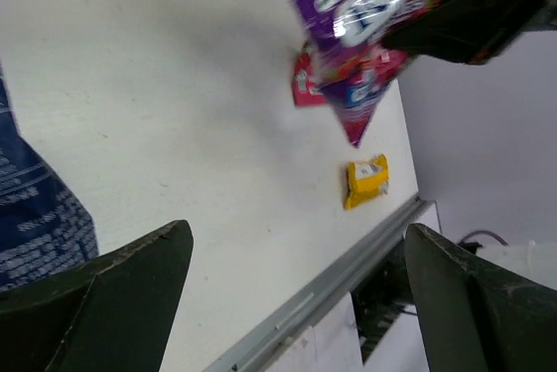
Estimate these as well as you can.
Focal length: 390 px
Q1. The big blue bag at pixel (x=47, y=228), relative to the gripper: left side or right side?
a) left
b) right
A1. a

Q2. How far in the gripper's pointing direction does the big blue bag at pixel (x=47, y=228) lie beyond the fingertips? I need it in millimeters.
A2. 18mm.

